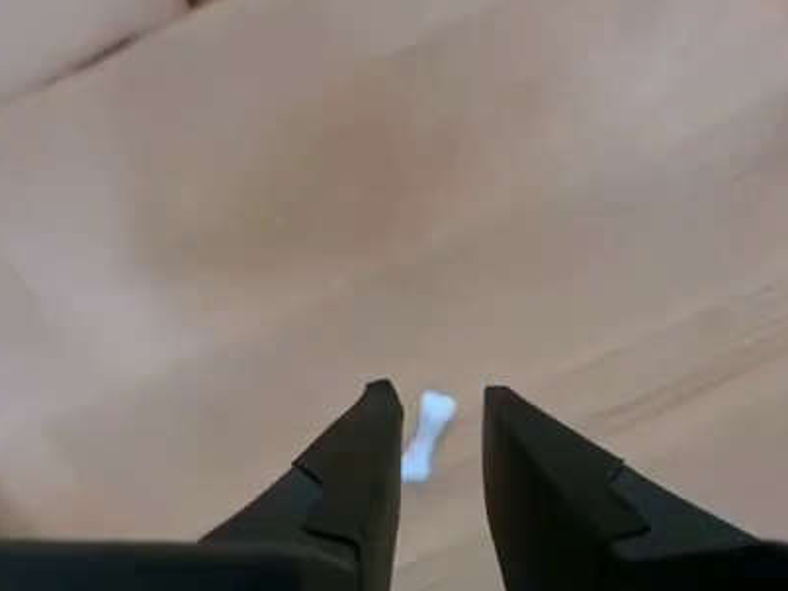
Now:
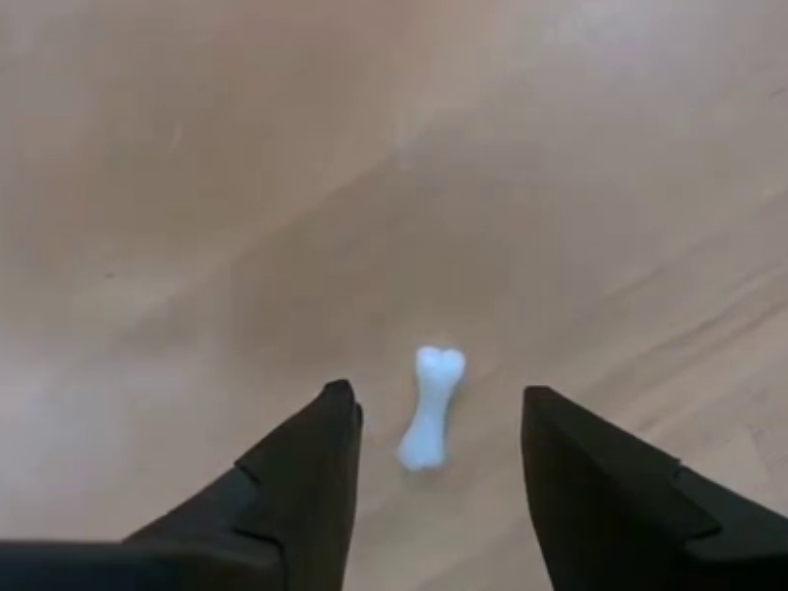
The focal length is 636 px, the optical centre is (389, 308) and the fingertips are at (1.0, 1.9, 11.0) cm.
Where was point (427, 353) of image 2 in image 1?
[429, 395]
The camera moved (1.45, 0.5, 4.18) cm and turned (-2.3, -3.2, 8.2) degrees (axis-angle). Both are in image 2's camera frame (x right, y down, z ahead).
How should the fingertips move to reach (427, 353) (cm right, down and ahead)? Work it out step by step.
In image 1: (429, 395)
Lens distortion: small
With the camera's turn undone = (429, 395) rotated by (2.3, 3.2, -8.2) degrees = (475, 360)
Disparity in x = 475 - 427 = 48 px
Pixels from centre = 475 - 389 = 86 px
Depth = (focal length * move right - pixels from centre * move ahead) / disparity = (636 * 1.45 - 86 * 4.18) / 48 = (922.2 - 359.48) / 48 = 562.72 / 48 = 11.7 cm
Right of the camera = (x - centre x) * depth / focal length = (427 - 389) * 11.7 / 636 = 0.7 cm
Down from the camera = (y - centre y) * depth / focal length = (353 - 308) * 11.7 / 636 = 0.8 cm
From the fingertips = (right, down, depth) - fingertips = (0.7, 0.8, 11.7) - (1.0, 1.9, 11.0) = (-0.3, -1.1, 0.7) cm
Between the fingers? maybe
